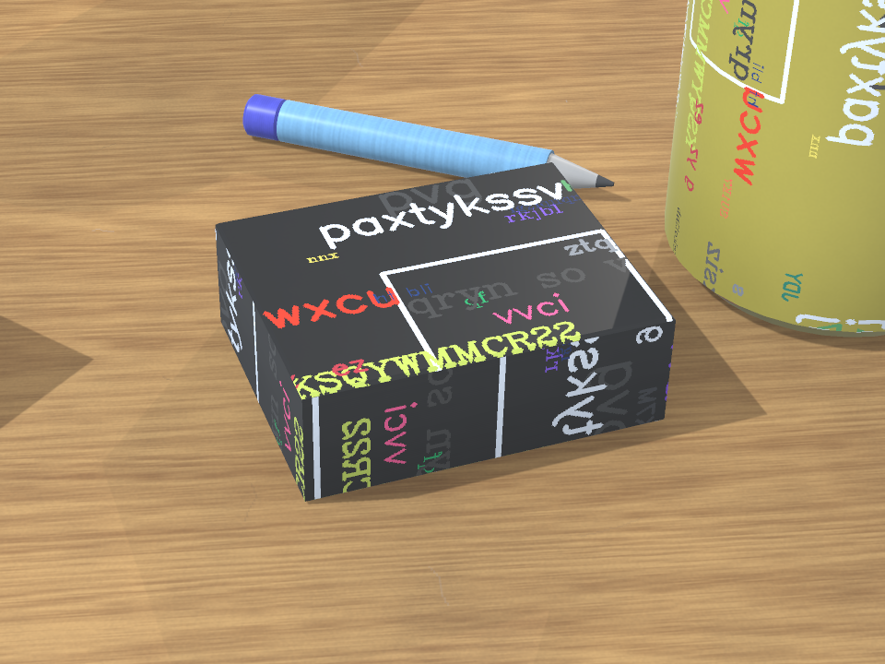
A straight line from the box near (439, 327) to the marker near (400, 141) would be 0.11 m long.
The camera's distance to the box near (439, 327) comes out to 0.41 m.
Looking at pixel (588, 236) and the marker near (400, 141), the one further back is the marker near (400, 141).
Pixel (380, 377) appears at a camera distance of 0.40 m.
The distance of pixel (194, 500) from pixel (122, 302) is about 0.08 m.
